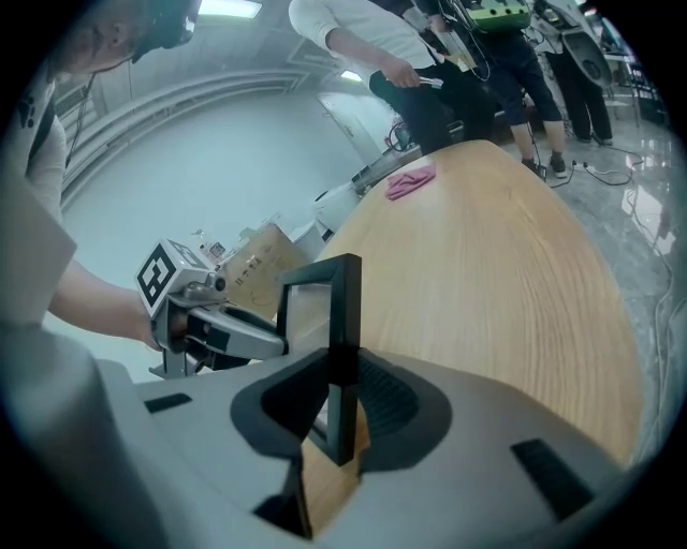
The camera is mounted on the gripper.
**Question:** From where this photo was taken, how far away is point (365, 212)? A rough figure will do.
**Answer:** About 473mm.

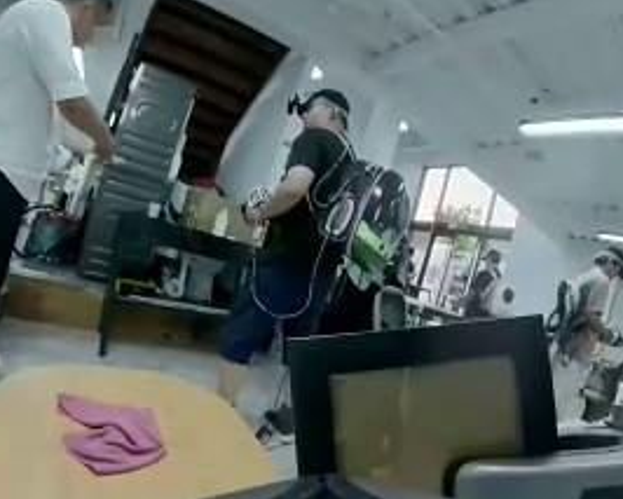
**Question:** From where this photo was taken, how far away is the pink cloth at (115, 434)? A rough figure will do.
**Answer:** About 465mm.

